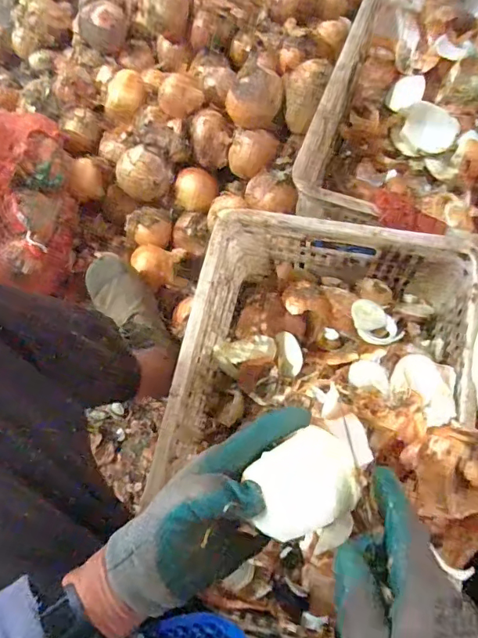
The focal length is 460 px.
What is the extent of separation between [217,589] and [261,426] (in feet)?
1.084

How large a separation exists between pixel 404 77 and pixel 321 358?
502 millimetres

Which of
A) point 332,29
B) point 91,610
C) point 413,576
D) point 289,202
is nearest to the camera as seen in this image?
point 413,576

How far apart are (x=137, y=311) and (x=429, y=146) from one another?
0.556 meters

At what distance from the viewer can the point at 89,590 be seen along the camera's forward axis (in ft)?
1.138

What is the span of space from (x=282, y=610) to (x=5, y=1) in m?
1.507

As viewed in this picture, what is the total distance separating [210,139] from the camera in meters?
0.831

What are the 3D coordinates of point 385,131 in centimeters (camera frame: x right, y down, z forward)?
(25.0, -32.0, 78.9)

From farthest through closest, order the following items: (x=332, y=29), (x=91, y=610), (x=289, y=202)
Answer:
(x=332, y=29), (x=289, y=202), (x=91, y=610)

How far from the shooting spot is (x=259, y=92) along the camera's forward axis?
777 mm

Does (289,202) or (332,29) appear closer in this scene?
(289,202)

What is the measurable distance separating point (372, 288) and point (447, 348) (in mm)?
142

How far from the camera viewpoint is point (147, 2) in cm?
86.5

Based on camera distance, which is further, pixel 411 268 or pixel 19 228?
pixel 19 228

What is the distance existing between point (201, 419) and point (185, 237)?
34.9 cm

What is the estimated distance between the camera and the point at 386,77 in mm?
795

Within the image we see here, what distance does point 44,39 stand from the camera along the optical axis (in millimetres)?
1044

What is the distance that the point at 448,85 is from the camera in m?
0.764

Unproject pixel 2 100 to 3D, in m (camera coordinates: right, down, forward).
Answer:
(-0.548, -0.507, 1.073)

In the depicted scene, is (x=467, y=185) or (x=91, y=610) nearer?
(x=91, y=610)

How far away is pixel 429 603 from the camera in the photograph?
0.911 feet

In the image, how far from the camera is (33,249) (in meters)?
0.748

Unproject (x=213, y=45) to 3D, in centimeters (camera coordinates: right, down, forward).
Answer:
(-5.1, -53.9, 91.3)
